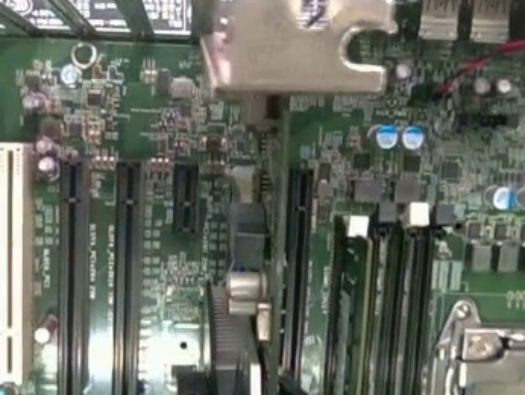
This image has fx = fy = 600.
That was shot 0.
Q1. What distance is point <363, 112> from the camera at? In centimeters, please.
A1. Depth: 22 cm.

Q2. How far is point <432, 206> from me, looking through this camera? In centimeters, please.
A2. It's about 23 cm away.

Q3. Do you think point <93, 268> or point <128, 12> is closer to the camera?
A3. Pretty sure it's point <128, 12>.

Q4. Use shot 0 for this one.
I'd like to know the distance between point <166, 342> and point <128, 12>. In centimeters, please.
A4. 12 cm or so.

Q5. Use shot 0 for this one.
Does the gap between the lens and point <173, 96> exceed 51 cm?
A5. nope

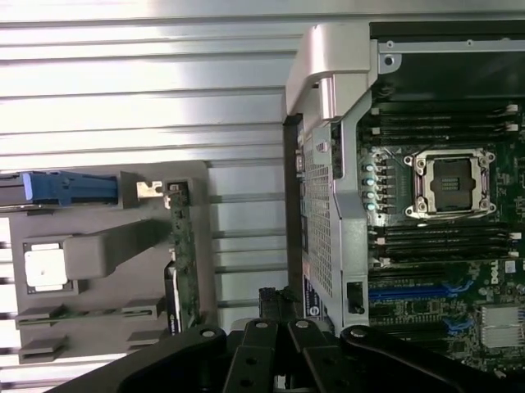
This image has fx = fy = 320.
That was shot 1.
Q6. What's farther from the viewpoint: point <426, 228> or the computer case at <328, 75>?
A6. My answer is point <426, 228>.

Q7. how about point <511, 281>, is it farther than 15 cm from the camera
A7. yep

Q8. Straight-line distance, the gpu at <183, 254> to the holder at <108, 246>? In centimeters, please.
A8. They're about 8 cm apart.

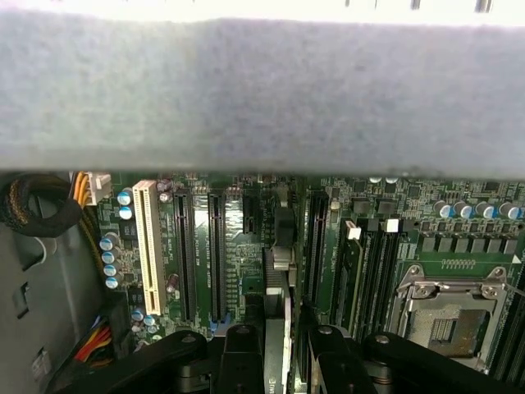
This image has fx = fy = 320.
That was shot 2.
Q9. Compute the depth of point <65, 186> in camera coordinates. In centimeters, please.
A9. About 16 cm.

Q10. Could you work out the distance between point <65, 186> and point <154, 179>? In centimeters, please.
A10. It's about 5 cm.

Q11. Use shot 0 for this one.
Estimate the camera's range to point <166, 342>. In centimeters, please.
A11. 22 cm from the camera.

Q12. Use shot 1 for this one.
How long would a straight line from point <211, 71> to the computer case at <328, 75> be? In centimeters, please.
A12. Looks like 20 cm.

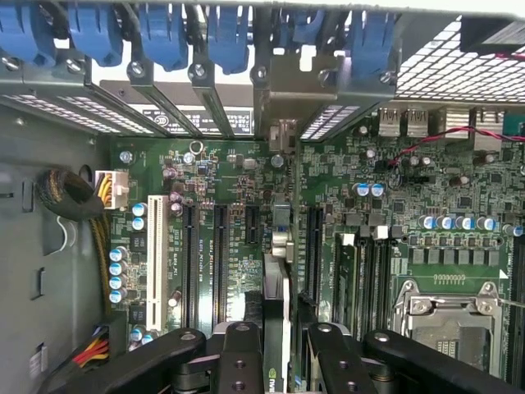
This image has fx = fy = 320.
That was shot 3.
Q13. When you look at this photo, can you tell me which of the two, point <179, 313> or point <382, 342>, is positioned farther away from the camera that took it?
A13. The farther one is point <179, 313>.

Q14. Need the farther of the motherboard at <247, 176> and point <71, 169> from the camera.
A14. The motherboard at <247, 176> sits farther back.

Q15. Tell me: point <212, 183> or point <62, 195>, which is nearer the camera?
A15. That would be point <62, 195>.

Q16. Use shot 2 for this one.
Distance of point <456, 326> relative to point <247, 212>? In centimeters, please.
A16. Close to 17 cm.

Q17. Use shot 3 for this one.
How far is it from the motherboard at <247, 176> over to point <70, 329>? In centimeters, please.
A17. About 14 cm, straight-line.

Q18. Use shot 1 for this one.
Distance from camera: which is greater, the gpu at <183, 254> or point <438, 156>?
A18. Point <438, 156>, by depth.

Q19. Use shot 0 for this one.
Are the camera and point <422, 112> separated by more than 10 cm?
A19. yep

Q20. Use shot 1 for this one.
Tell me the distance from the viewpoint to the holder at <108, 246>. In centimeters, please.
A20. Roughly 22 cm from the viewpoint.

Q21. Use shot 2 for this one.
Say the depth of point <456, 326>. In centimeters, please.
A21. I'd estimate 22 cm.

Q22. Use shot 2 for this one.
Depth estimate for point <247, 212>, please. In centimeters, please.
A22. I'd estimate 19 cm.

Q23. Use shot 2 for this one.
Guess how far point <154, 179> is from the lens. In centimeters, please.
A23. That's 19 cm.

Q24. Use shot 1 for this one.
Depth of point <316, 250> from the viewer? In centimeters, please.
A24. It's roughly 27 cm from the lens.

